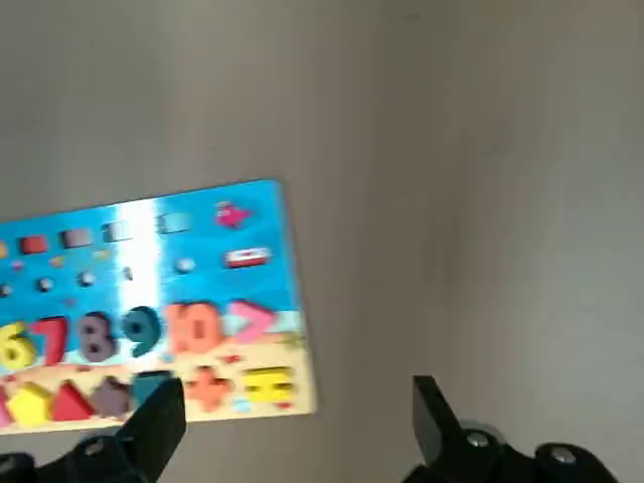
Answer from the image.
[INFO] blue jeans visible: False.
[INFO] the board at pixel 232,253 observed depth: 28.0 cm.
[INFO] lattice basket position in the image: Not in frame.
